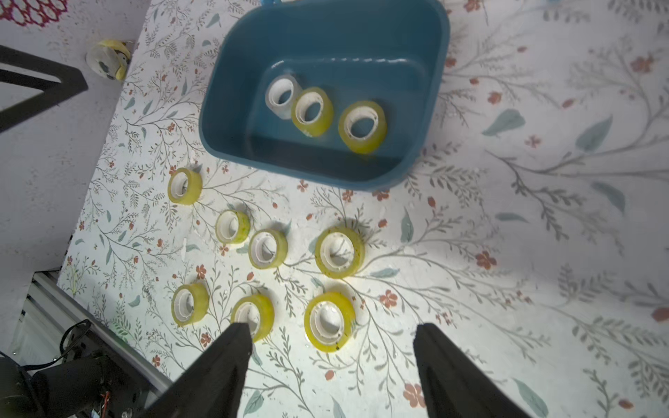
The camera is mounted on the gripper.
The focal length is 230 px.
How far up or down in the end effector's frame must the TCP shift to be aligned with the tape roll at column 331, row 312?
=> Down by 11.1 centimetres.
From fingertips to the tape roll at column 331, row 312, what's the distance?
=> Approx. 15.4 centimetres.
